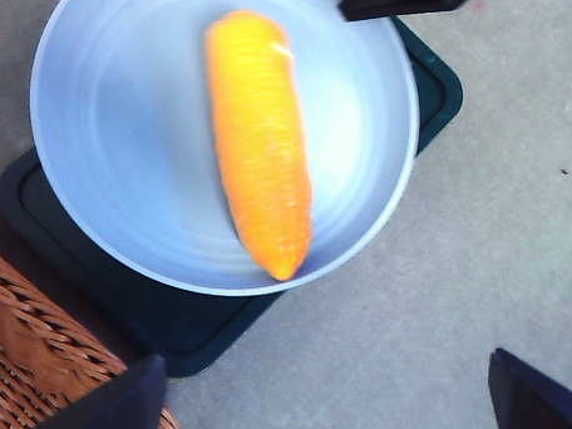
Before I go further, how long is the orange-yellow corn?
approx. 145 mm
What would you say the width of the orange-yellow corn is?
approx. 47 mm
How far is the light-blue plate at pixel (108, 104) located from the orange-yellow corn at pixel (259, 139)?
approx. 97 mm
What's the z-distance of the light-blue plate from the camera?
approx. 325 mm
